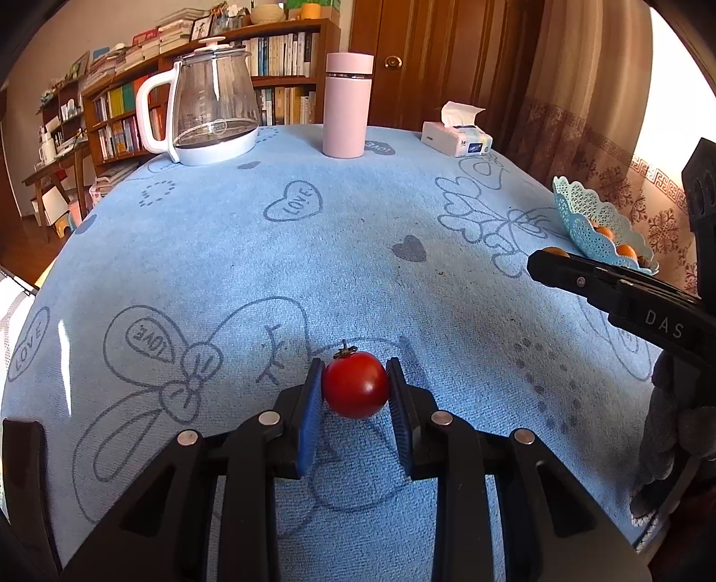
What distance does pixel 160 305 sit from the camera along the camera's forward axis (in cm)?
15.9

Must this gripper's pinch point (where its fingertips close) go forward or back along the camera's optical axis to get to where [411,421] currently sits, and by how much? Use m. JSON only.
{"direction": "back", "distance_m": 0.052}

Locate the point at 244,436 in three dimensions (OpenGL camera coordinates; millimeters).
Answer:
(-32, -41, -68)

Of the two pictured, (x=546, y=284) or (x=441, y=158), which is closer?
(x=546, y=284)

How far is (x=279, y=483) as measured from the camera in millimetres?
98

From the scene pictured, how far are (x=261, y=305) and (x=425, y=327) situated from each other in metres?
0.107

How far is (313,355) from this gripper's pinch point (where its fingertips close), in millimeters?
31

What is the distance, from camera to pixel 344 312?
175 mm

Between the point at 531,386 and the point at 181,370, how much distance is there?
0.695 feet

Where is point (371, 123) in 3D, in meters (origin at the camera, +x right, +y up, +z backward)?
(0.075, 0.793, -1.093)

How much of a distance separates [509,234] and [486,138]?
31.9 cm

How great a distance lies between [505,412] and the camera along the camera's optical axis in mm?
130

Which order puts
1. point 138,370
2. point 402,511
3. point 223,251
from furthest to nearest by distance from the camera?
1. point 223,251
2. point 138,370
3. point 402,511

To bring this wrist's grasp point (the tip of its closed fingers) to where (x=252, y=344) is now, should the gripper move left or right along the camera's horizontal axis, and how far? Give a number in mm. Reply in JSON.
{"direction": "left", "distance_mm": 60}

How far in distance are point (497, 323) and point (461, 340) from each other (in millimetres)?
38

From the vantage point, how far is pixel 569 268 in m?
0.115

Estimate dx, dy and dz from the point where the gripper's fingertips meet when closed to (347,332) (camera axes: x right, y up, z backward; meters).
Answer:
(-0.005, 0.012, -0.034)

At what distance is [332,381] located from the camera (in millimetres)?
107

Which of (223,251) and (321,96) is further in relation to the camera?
(321,96)

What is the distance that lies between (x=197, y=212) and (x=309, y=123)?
0.962 m

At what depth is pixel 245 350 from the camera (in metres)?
0.148

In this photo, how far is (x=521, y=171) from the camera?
45.2cm

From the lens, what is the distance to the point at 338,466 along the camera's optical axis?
10.8cm

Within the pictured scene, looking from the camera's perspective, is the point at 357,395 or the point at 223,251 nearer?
the point at 357,395

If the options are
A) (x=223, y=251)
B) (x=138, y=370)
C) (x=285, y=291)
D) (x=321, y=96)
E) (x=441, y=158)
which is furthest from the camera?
(x=321, y=96)

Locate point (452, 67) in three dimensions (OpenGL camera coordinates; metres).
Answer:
(0.424, 0.997, -0.840)

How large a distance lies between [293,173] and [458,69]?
3.704 ft
